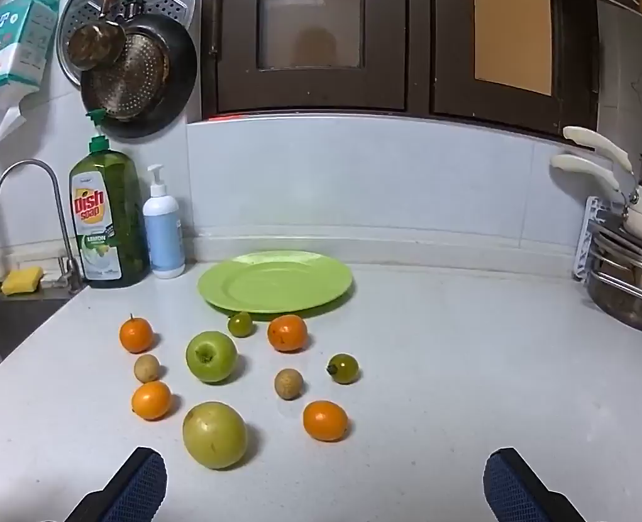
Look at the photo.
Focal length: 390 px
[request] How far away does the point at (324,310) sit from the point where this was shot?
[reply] about 19.7 inches
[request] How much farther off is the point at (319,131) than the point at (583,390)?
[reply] about 10.8 inches
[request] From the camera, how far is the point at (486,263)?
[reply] about 25.5 inches
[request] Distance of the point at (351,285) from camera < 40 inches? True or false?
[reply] true
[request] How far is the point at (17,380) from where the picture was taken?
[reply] about 13.3 inches
